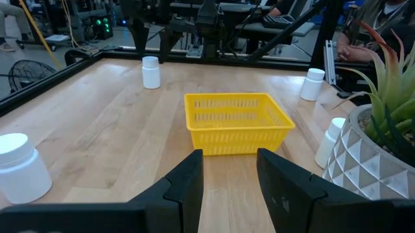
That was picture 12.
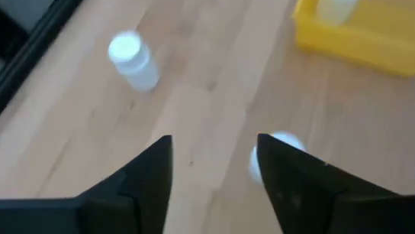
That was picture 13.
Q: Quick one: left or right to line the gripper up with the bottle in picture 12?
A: right
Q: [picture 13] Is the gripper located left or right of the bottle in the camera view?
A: right
